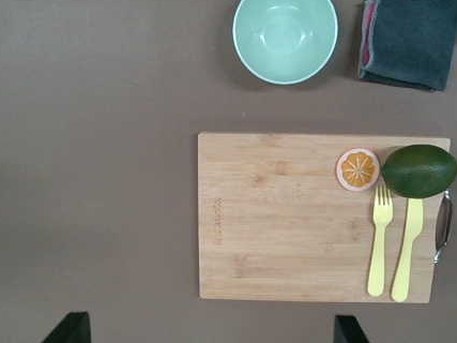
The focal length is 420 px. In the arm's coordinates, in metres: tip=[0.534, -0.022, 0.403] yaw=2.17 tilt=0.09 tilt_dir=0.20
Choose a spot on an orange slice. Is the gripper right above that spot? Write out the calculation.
Orange slice: pixel (359, 167)
Where the gripper would land: (242, 161)
Offset right in the picture ≈ 0.152 m
Offset up in the picture ≈ -0.008 m
Picture right, in the arm's axes = (cos(yaw), sin(yaw)) = (cos(2.17), sin(2.17)) = (-0.564, 0.826)
Picture up, in the arm's axes = (-sin(yaw), cos(yaw)) = (-0.826, -0.564)
Move = offset right * picture right + offset up * picture up = 0.152 * (-0.564, 0.826) + (-0.008) * (-0.826, -0.564) = (-0.079, 0.130) m
New position = tip + move = (0.534, -0.022) + (-0.079, 0.130) = (0.455, 0.108) m
Length of the move = sqrt((-0.079)^2 + 0.130^2) = 0.152 m
Lined up (within 0.02 m)? 0.152 >= 0.02, so no
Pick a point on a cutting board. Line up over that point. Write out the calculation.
Cutting board: pixel (285, 236)
Where the gripper would land: (242, 161)
Offset right in the picture ≈ 0.058 m
Offset up in the picture ≈ -0.105 m
Picture right, in the arm's axes = (cos(yaw), sin(yaw)) = (cos(2.17), sin(2.17)) = (-0.564, 0.826)
Picture up, in the arm's axes = (-sin(yaw), cos(yaw)) = (-0.826, -0.564)
Move = offset right * picture right + offset up * picture up = 0.058 * (-0.564, 0.826) + (-0.105) * (-0.826, -0.564) = (0.054, 0.107) m
New position = tip + move = (0.534, -0.022) + (0.054, 0.107) = (0.588, 0.085) m
Length of the move = sqrt(0.054^2 + 0.107^2) = 0.120 m
Lined up before the move (within 0.02 m)? 0.120 >= 0.02, so no
